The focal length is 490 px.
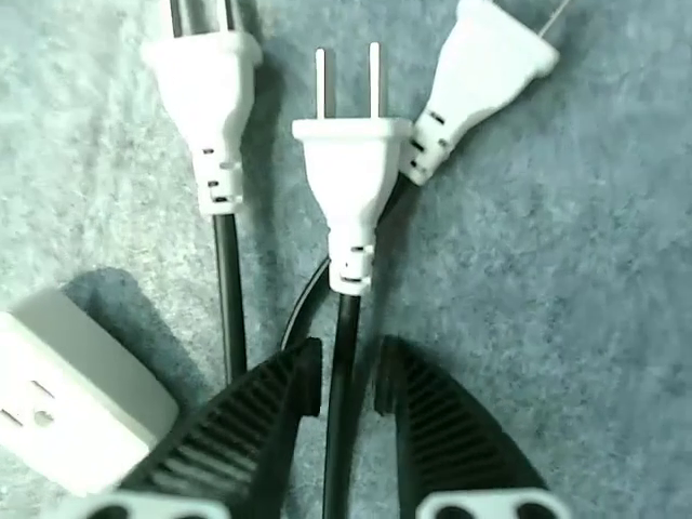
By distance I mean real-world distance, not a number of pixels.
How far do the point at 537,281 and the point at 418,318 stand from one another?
0.03m

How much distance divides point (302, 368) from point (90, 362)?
0.06m

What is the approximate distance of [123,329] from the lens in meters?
0.14

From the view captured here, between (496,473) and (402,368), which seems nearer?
(496,473)

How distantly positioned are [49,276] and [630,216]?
0.16 meters

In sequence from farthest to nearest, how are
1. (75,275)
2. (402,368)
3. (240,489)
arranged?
(75,275)
(402,368)
(240,489)

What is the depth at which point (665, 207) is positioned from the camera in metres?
0.12

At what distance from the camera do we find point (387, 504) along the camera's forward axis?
14.2cm

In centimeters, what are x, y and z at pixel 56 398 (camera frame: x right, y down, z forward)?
(-7.2, 3.3, 11.7)

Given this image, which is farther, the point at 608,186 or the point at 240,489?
the point at 608,186

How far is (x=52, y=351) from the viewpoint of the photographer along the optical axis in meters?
0.12

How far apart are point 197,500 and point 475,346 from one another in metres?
0.08

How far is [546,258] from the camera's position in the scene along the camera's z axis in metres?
0.12

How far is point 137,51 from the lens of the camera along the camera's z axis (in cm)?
12.6

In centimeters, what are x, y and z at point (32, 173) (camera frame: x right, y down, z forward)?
(-9.1, -2.4, 13.6)

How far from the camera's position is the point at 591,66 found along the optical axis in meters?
0.12

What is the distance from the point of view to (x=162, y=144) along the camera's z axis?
0.425 ft

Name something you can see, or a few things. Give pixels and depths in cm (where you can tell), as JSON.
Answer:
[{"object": "black cord", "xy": [343, 323]}, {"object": "outlet socket", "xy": [65, 380], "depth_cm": 11.6}]
